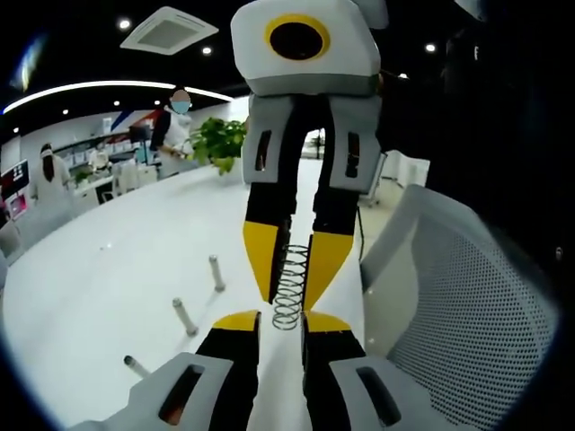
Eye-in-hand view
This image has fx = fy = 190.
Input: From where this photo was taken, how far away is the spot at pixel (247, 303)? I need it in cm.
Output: ~23.8 centimeters
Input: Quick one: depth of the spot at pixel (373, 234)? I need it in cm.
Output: ~203.1 centimeters
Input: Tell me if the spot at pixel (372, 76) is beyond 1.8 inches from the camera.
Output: Yes
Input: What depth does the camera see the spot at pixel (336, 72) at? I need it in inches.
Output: ~2.9 inches
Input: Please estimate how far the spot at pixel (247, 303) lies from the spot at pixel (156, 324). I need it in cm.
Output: ~13.4 centimeters
